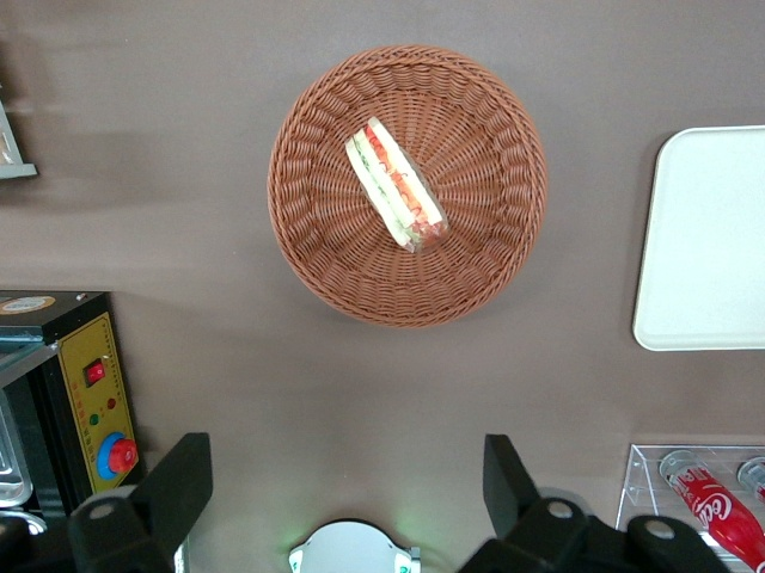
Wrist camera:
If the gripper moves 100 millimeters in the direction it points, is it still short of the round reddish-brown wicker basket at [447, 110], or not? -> Yes
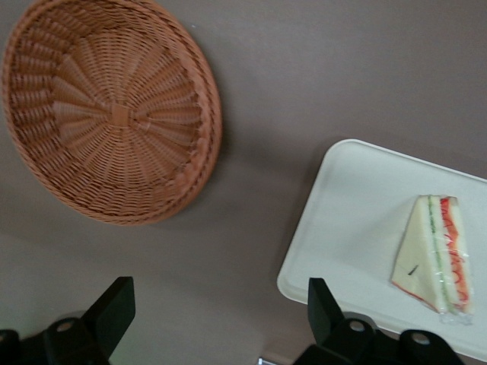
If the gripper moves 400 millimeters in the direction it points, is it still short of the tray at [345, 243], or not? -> No
